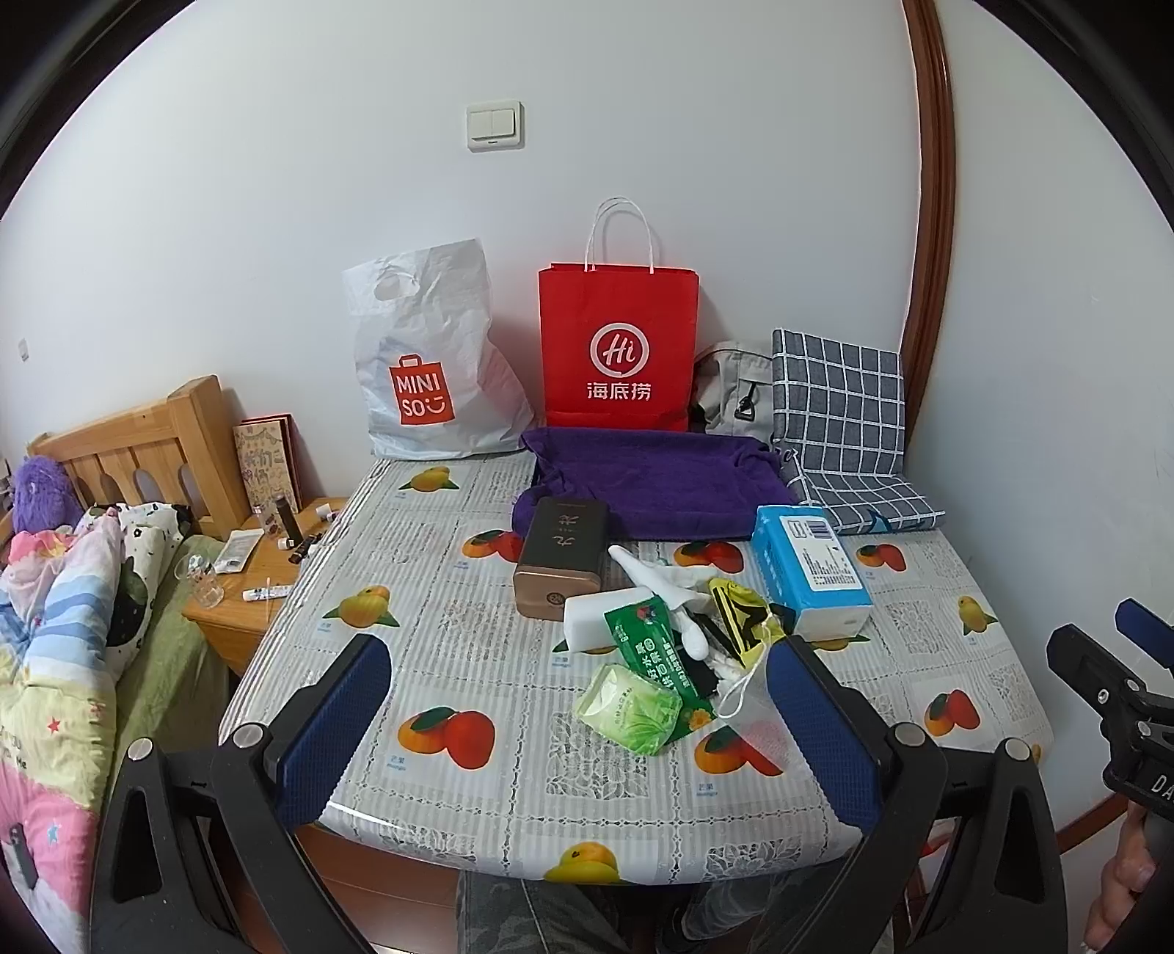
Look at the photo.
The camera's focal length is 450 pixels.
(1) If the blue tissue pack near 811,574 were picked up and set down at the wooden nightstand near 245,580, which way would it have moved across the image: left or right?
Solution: left
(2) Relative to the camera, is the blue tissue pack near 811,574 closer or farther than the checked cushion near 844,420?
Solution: closer
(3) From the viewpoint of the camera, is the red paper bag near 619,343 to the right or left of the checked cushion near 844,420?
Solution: left
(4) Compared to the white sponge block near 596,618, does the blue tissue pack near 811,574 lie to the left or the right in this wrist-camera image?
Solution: right
